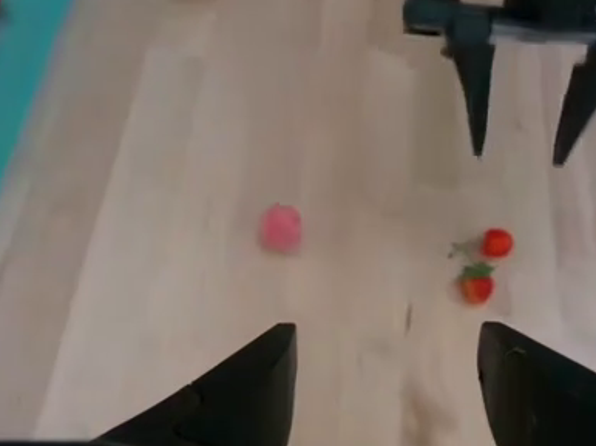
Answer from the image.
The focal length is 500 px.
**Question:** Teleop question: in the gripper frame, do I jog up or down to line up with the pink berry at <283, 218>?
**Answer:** down

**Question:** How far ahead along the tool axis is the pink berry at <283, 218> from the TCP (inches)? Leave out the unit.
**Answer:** 9.9

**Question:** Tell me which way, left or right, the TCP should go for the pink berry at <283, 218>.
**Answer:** left

